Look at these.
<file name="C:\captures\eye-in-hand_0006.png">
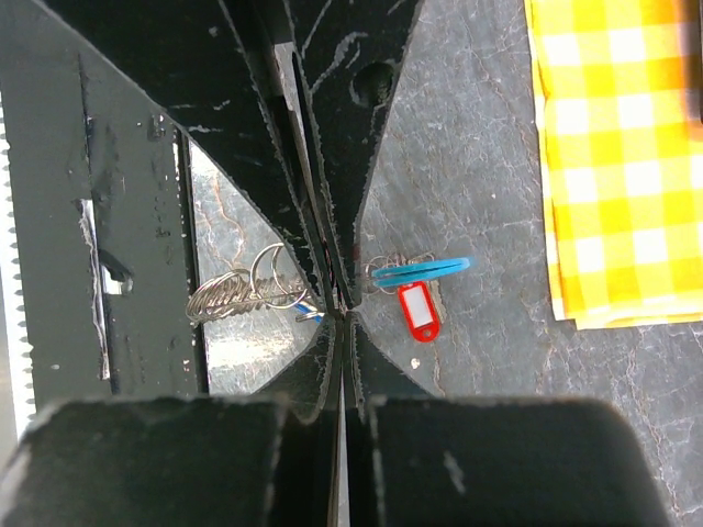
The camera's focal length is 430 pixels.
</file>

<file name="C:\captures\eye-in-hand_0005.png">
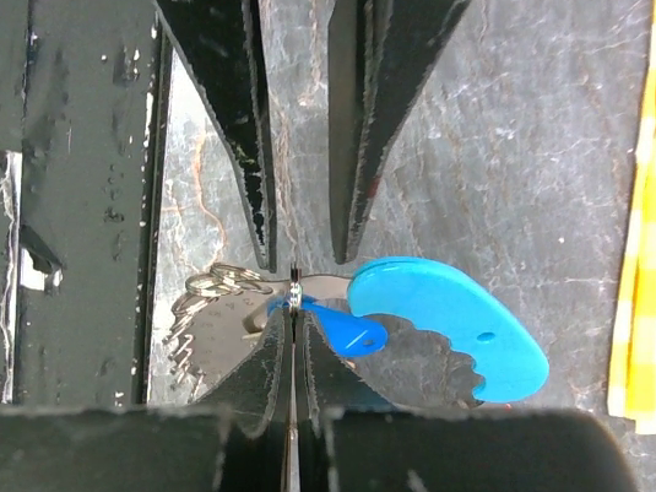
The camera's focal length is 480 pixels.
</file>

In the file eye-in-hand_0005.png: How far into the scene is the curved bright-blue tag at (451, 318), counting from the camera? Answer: 16.5 centimeters
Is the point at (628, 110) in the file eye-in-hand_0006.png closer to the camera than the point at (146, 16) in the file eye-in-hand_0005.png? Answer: nope
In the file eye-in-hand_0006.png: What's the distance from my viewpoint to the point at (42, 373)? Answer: 29.5 centimeters
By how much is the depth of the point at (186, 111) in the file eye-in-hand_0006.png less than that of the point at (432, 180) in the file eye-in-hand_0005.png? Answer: 19.0 centimeters
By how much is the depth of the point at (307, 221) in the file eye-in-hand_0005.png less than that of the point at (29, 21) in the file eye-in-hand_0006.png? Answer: 4.1 centimeters
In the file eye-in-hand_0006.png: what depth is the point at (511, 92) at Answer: 31.5 centimeters
